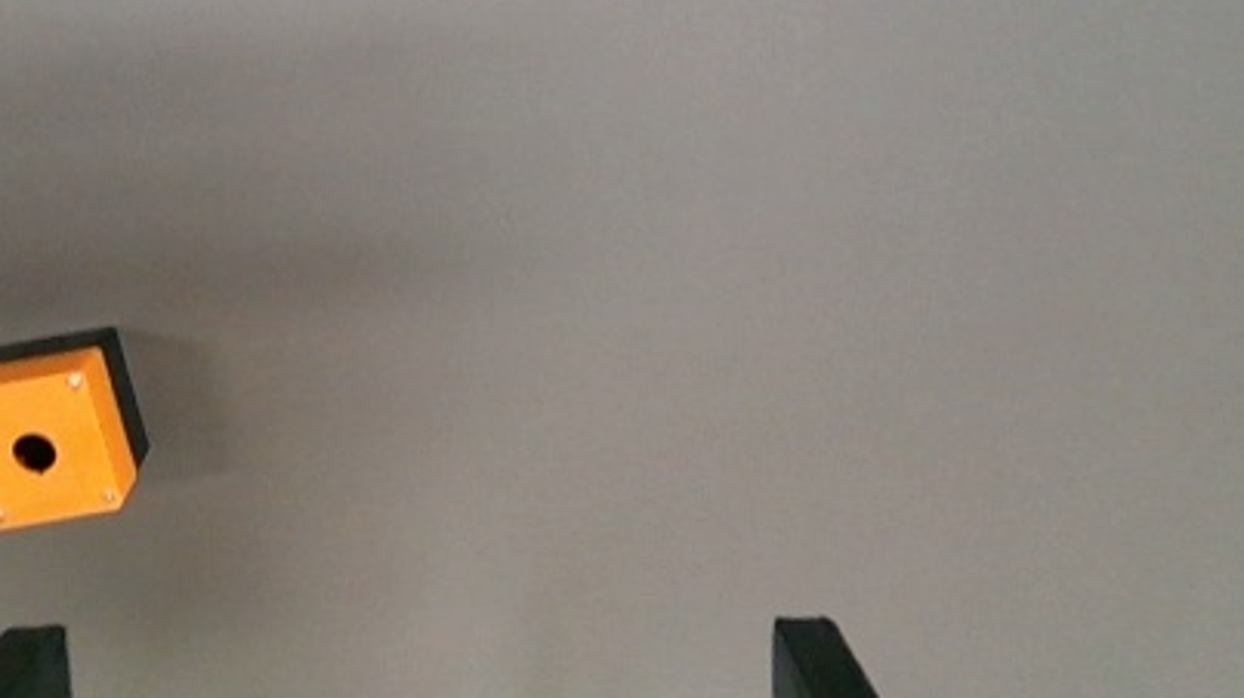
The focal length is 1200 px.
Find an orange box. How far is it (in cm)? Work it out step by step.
Location: (44, 418)
Edges: (26, 344), (69, 518)
Size in the image = √((69 − 26)² + (518 − 344)²) = 179 px
Physical size ≈ 9.4 cm
Distance = focal length × physical size ÷ size in the image = 1200 × 9.4 ÷ 179 = 63.0 cm
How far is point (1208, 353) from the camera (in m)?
0.678
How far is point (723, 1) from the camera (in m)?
0.613
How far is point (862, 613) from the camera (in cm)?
71.5
